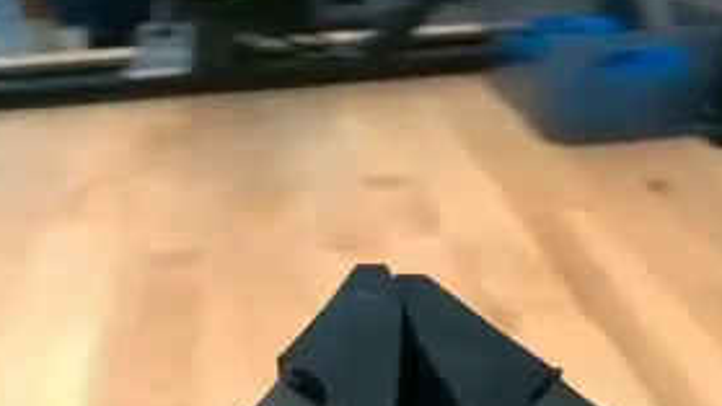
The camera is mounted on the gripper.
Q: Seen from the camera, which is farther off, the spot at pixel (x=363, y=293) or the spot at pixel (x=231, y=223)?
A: the spot at pixel (x=231, y=223)
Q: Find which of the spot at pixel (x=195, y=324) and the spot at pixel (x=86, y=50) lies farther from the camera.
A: the spot at pixel (x=86, y=50)
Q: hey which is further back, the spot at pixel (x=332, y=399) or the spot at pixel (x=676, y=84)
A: the spot at pixel (x=676, y=84)
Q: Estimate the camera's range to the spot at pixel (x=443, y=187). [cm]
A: roughly 55.1 centimeters
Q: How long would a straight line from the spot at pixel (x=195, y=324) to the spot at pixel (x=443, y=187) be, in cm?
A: roughly 20.4 centimeters
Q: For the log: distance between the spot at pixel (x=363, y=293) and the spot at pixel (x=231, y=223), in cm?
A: roughly 42.4 centimeters
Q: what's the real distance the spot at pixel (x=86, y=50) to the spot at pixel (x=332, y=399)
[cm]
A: roughly 79.6 centimeters
